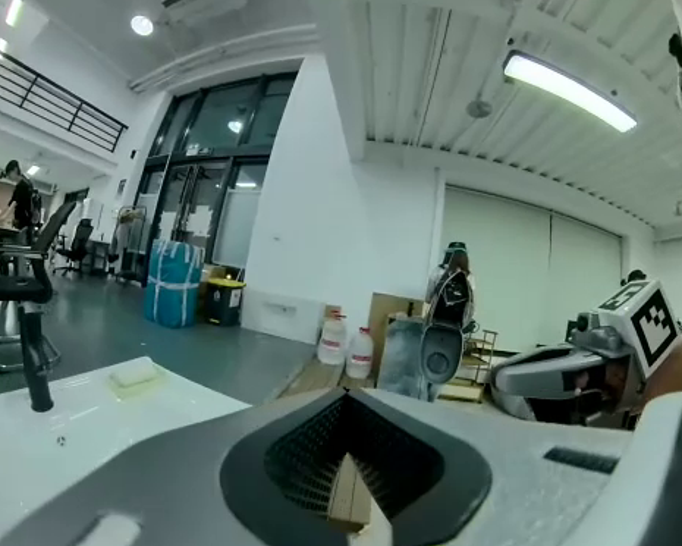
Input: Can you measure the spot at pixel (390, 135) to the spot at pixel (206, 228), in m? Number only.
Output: 3.309
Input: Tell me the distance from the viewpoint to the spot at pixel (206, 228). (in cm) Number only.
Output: 355.7
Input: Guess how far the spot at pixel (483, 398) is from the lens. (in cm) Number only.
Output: 204.3
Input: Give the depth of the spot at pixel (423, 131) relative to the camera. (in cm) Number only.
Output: 228.6
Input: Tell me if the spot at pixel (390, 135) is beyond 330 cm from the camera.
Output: no
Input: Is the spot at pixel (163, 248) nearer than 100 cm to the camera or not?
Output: no
